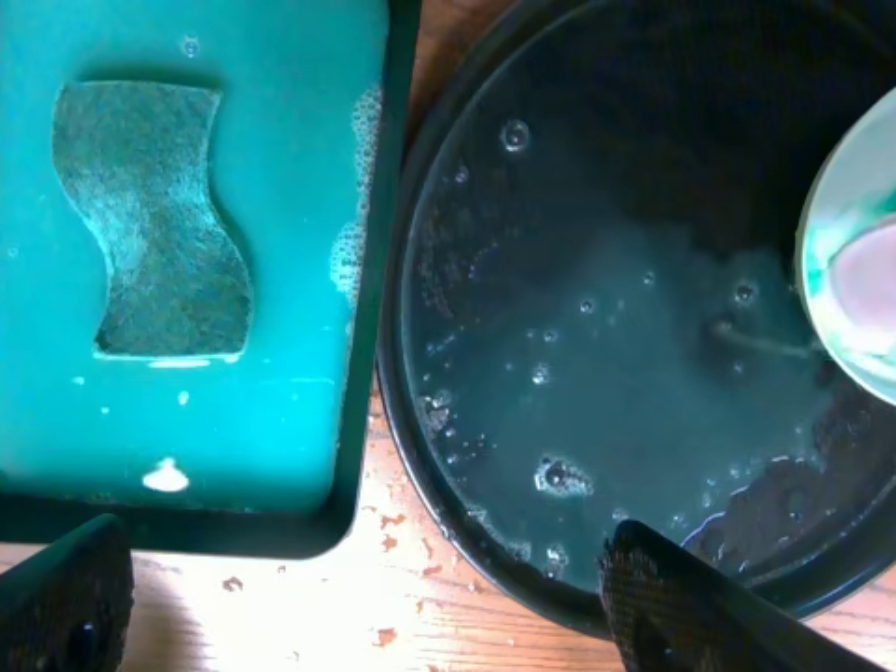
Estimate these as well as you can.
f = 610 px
Question: For horizontal alignment with the stationary gripper, must the green sponge be moved to the left? Write 1 for yes and 0 for no.
Answer: 0

Question: Hey, is the rectangular green tray at (290, 280) more than 40 cm away from the gripper's fingertips if you measure in a straight line? Write 1 for yes and 0 for no.
Answer: 0

Question: Looking at the image, are the gripper's fingertips to the left or to the right of the black tray at (609, 374)?
Answer: Left.

